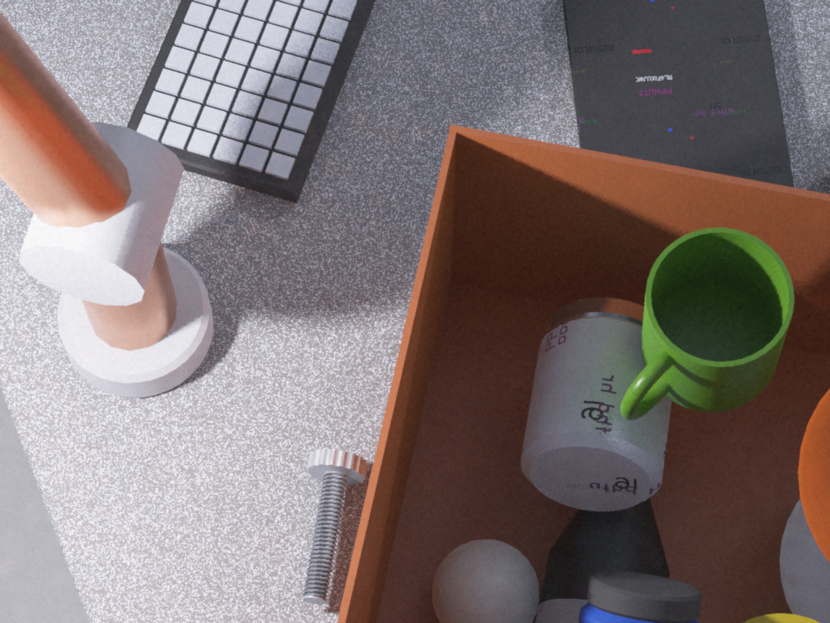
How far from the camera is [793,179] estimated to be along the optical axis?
56.94 inches

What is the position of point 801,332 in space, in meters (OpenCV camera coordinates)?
(0.253, 0.014, 1.367)

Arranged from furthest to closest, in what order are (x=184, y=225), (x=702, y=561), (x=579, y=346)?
(x=184, y=225)
(x=702, y=561)
(x=579, y=346)

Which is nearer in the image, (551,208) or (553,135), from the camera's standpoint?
(551,208)

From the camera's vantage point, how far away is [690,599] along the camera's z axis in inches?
45.63

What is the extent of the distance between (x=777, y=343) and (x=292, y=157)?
0.416 metres

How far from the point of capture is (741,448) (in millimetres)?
1366

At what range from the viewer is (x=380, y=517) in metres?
1.201

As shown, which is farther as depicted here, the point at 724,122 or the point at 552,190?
the point at 724,122

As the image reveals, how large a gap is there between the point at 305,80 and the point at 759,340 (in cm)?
39.6

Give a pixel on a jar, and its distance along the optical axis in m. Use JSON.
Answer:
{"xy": [586, 411], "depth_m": 1.223}

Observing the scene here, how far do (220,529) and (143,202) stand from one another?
0.246m

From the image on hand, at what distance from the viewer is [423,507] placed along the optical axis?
1.350m

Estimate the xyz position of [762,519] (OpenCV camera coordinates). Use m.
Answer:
(0.224, 0.134, 1.347)

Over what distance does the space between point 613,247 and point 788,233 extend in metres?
0.119

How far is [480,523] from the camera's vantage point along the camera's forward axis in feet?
4.415

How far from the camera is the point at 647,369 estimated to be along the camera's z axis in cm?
116.5

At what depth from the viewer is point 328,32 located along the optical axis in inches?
58.00

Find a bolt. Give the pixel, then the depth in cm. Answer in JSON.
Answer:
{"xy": [328, 514], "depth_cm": 132.6}
